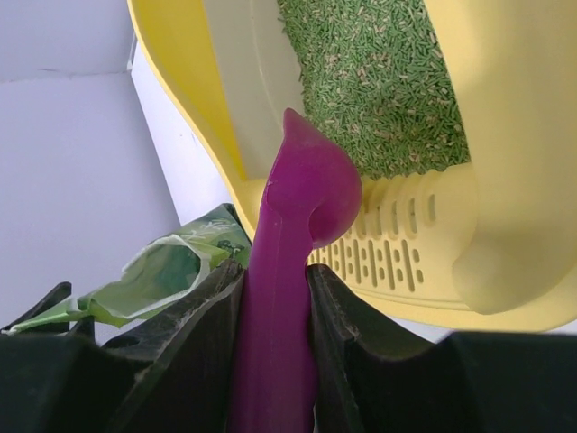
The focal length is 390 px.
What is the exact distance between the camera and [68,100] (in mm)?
886

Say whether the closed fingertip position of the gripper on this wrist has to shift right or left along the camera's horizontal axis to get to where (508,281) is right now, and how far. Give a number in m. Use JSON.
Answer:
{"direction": "right", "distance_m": 0.086}

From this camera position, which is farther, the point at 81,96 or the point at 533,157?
the point at 81,96

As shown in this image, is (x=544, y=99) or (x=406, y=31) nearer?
(x=544, y=99)

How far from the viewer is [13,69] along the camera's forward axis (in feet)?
2.599

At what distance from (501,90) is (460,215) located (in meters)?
0.063

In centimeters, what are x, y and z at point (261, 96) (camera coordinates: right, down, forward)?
(-2.4, -10.7, 34.6)

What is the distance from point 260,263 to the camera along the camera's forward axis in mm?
130

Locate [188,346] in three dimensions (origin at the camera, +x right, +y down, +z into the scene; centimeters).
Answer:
(-1.6, 2.1, 6.1)

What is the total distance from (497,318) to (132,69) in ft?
3.054

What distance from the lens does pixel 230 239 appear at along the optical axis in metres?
0.365

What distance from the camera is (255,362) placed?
0.106m

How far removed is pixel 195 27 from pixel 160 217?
2.231 ft

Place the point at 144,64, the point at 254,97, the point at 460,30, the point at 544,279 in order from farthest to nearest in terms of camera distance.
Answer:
the point at 144,64 → the point at 254,97 → the point at 544,279 → the point at 460,30

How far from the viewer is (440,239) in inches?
6.89

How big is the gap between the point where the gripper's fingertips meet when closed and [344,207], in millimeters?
48

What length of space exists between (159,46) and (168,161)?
572 mm

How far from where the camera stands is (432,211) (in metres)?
0.184

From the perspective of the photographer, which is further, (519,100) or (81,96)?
(81,96)

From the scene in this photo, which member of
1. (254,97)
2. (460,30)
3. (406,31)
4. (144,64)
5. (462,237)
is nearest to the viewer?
(460,30)

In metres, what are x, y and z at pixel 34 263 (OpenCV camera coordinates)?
(-0.528, 0.098, 0.793)

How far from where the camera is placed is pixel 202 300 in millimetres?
95

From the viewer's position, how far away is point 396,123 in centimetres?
26.6

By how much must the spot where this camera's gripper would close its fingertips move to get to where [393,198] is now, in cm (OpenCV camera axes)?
(6.1, -2.7, 5.9)

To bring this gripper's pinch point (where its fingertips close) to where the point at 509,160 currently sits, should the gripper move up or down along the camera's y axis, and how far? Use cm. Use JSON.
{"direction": "up", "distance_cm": 3.5}

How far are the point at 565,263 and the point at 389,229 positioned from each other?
3.41 inches

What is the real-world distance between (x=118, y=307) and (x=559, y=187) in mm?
341
